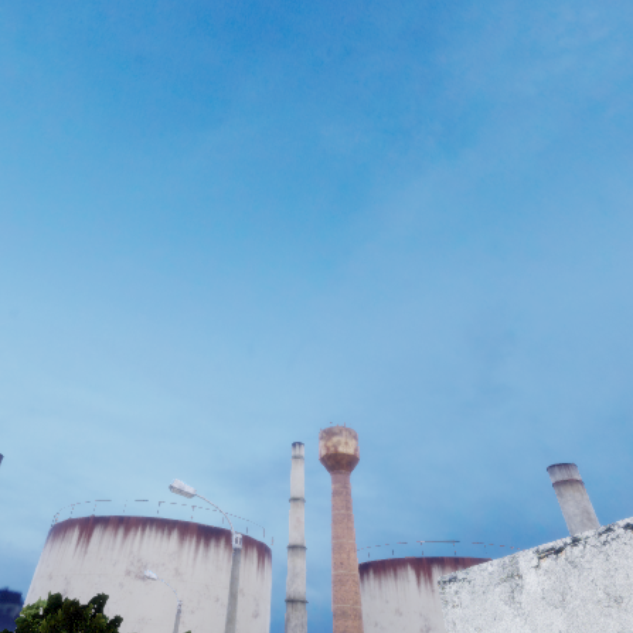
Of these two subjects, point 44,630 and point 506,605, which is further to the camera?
point 44,630

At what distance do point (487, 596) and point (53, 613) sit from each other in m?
38.7

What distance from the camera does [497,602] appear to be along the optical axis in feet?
39.0

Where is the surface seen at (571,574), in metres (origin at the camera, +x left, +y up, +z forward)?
(-4.87, -5.00, 10.16)

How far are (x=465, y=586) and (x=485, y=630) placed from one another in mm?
1027

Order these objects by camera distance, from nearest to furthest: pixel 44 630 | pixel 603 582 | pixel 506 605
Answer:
pixel 603 582
pixel 506 605
pixel 44 630

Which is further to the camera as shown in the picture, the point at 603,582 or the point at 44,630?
the point at 44,630

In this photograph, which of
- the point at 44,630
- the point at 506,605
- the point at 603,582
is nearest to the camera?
the point at 603,582

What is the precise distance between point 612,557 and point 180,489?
37.1 feet

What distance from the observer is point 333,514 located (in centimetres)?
8215

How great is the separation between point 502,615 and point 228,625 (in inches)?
284

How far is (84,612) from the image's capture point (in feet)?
119

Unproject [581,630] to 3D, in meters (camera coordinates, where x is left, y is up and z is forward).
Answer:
(-4.82, -5.83, 9.80)

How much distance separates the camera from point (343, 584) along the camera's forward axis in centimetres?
7531

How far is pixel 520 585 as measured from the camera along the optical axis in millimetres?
11330

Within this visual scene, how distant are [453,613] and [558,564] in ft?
13.7

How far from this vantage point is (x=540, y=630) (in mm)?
10664

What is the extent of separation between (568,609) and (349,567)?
74550mm

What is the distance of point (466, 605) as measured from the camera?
1288 centimetres

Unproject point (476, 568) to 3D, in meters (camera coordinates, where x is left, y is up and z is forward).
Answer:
(-3.86, -6.30, 12.74)

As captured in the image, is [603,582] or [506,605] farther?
[506,605]

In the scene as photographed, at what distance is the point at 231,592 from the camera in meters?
13.9

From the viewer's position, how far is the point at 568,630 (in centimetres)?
1005
